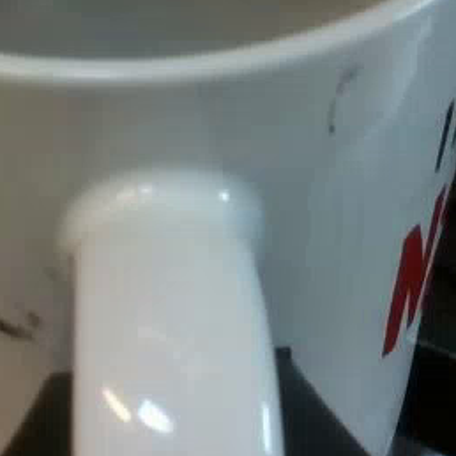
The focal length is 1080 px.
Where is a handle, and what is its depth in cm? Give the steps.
Location: (179, 428)
Edges: (75, 395), (276, 386)
Apparent span = √((276 − 75)² + (395 − 386)²) = 201 px
Real span ≈ 1.6 cm
Distance from the camera = focal length × real span ÷ apparent span = 1080 × 1.6 ÷ 201 = 8.6 cm
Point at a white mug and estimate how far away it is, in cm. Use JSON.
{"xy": [140, 22], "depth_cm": 18.1}
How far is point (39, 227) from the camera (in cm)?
11.0
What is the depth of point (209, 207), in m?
0.103
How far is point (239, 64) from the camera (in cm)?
10.1
